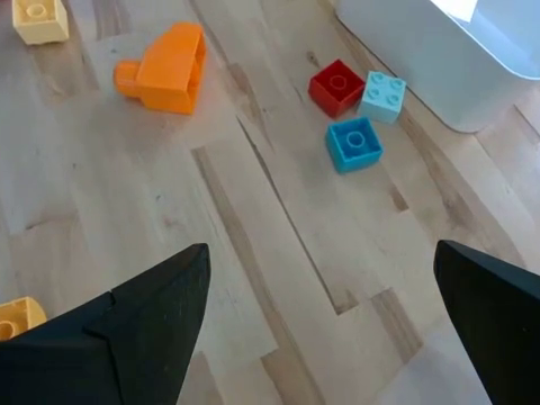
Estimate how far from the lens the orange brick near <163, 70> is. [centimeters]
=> Approx. 27 centimeters
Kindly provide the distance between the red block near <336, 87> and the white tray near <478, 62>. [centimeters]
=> Approx. 10 centimeters
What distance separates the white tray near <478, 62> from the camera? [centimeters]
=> Approx. 23 centimeters
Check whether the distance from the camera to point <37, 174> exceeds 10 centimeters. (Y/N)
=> Y
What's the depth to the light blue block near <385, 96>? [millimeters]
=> Approx. 282 millimeters
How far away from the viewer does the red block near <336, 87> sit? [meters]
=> Approx. 0.29 meters
